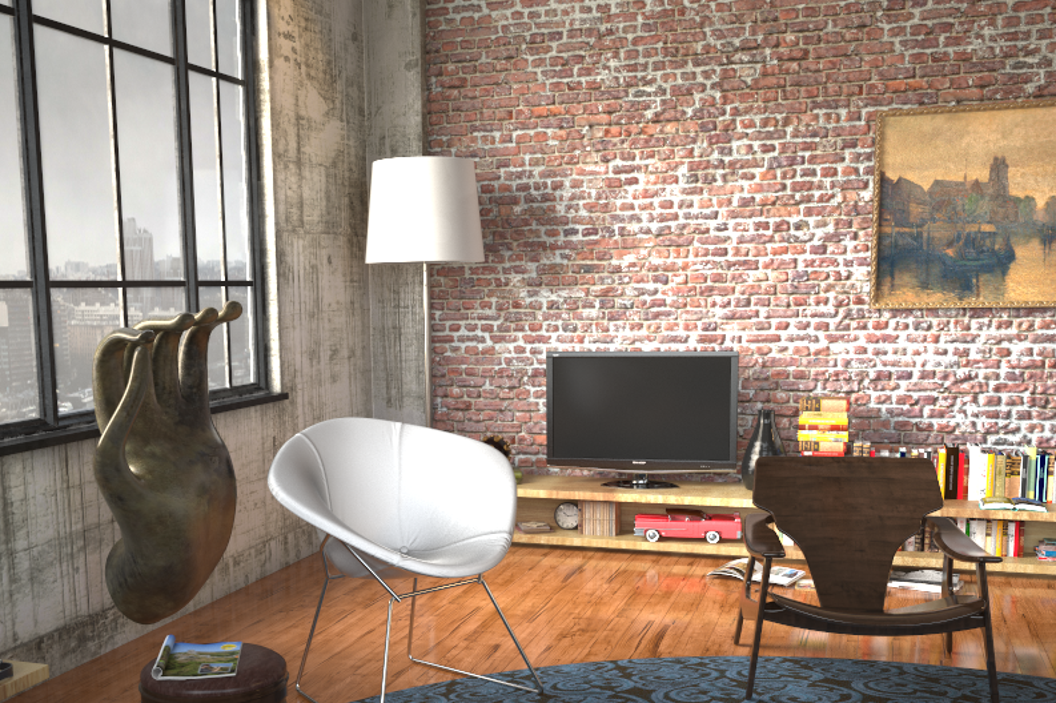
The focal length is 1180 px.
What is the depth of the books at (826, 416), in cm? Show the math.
Opposite edges: (798, 417), (847, 416)
True size ≈ 27.2 cm
Size in pixels = √((847 − 798)² + (417 − 416)²) = 49 px
Distance from the camera = focal length × true size / size in pixels = 1180 × 27.2 / 49 = 655.0 cm
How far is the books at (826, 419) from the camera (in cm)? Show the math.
Opposite edges: (798, 419), (848, 421)
True size ≈ 28.1 cm
Size in pixels = √((848 − 798)² + (421 − 419)²) = 50 px
Distance from the camera = focal length × true size / size in pixels = 1180 × 28.1 / 50 = 663.2 cm
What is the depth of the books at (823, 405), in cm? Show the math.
Opposite edges: (799, 404), (848, 405)
True size ≈ 27.5 cm
Size in pixels = √((848 − 799)² + (405 − 404)²) = 49 px
Distance from the camera = focal length × true size / size in pixels = 1180 × 27.5 / 49 = 662.2 cm
